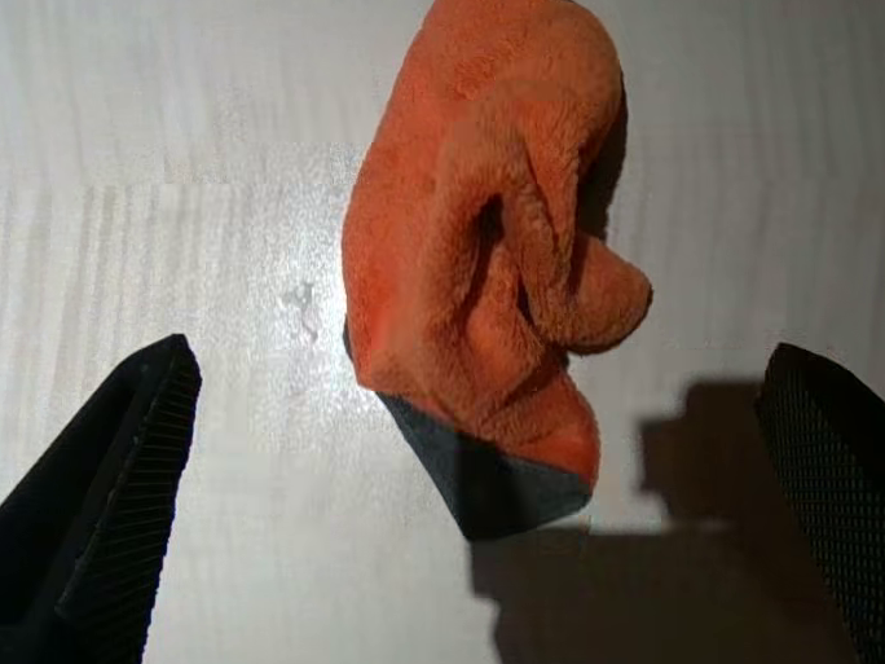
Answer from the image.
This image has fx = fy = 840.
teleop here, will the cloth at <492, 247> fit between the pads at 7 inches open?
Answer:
yes
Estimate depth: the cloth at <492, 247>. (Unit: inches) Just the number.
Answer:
9.9
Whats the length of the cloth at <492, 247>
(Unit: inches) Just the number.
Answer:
6.7
